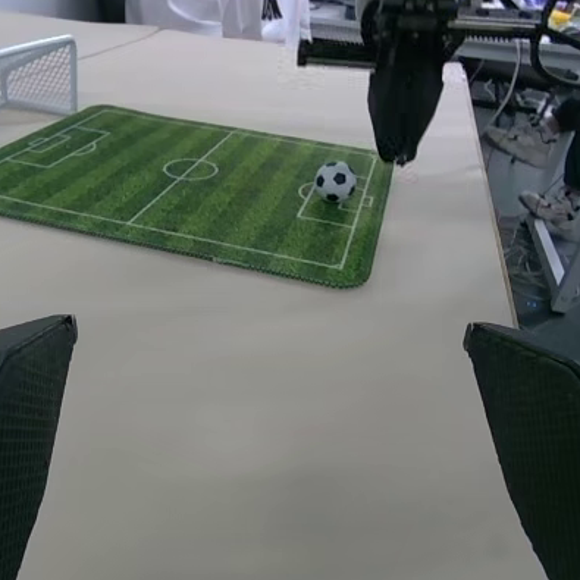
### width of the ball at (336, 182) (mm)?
21 mm

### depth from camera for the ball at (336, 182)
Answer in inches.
12.0 in

